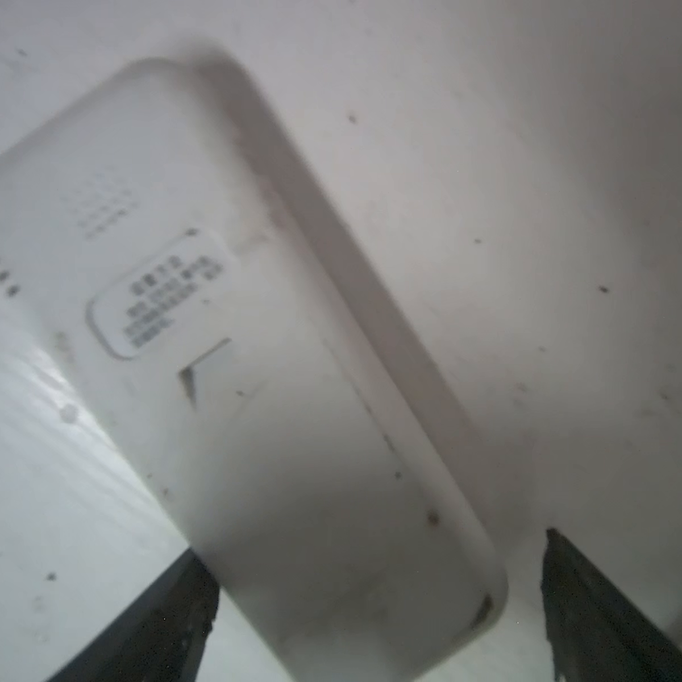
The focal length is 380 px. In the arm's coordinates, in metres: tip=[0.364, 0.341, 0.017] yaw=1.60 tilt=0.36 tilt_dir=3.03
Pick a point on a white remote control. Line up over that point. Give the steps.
White remote control: at (219, 378)
Going straight down, the gripper lands at: (380, 553)
Error right in the image ≈ -0.034 m
Error up in the image ≈ 0.044 m
Image right, in the arm's axes = (cos(yaw), sin(yaw)) = (cos(1.60), sin(1.60)) = (-0.029, 1.000)
Image up, in the arm's axes = (-sin(yaw), cos(yaw)) = (-1.000, -0.029)
Move = error right × image right + error up × image up = -0.034 × (-0.029, 1.000) + 0.044 × (-1.000, -0.029) = (-0.043, -0.035) m
Goal = tip + move = (0.364, 0.341) + (-0.043, -0.035) = (0.321, 0.306) m
Length of the move = √((-0.043)² + (-0.035)²) = 0.055 m
Lined up already (within 0.02 m)? 0.055 ≥ 0.02, so no
